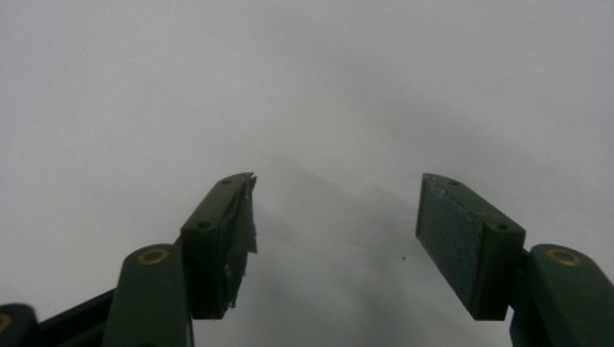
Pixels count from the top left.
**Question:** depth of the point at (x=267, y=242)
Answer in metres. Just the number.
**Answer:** 0.121

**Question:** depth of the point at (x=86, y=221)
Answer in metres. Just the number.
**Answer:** 0.123

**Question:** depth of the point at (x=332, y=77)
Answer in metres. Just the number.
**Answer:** 0.129

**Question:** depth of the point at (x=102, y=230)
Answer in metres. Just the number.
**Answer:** 0.123

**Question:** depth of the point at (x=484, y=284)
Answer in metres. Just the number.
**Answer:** 0.068

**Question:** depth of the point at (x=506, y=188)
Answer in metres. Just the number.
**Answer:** 0.121

